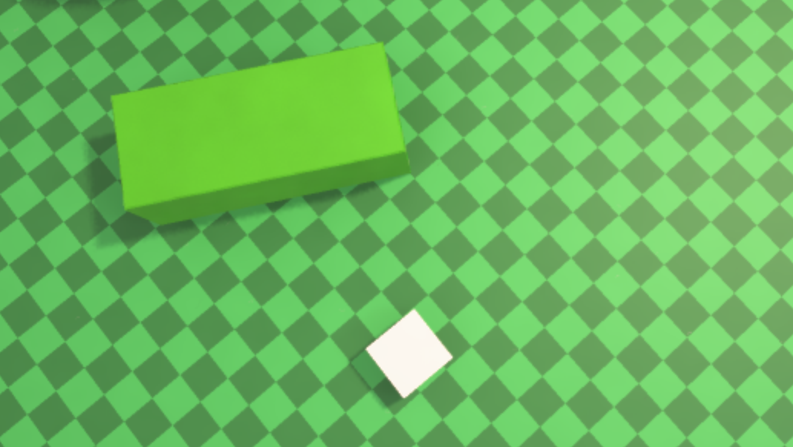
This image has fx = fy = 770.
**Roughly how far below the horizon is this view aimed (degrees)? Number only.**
80

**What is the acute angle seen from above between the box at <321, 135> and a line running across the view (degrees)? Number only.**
11

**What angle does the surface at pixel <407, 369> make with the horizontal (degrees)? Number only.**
0

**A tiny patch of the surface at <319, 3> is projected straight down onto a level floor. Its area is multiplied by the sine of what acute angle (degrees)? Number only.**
90

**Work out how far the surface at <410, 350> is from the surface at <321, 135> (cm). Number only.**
10.8

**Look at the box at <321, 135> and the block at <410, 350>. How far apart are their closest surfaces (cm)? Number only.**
6.9

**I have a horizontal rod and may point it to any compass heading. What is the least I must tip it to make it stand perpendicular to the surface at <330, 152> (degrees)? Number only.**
90

